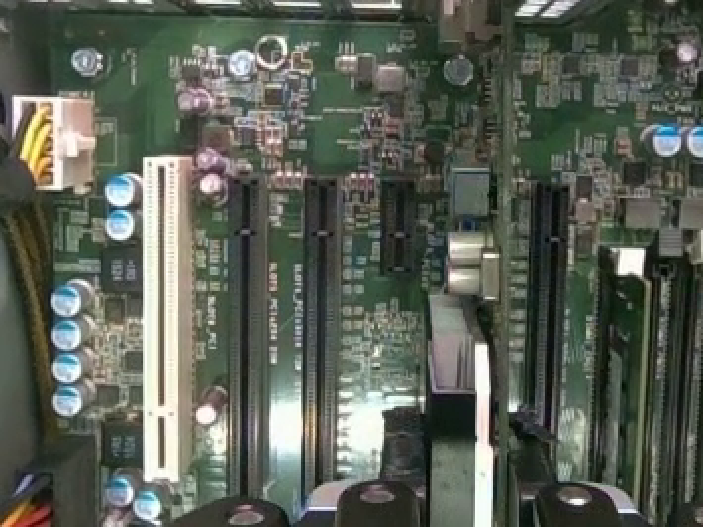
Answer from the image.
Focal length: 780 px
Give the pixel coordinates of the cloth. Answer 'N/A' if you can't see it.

N/A

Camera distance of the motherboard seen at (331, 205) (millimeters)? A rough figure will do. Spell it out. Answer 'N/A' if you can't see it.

two hundred fourteen millimetres

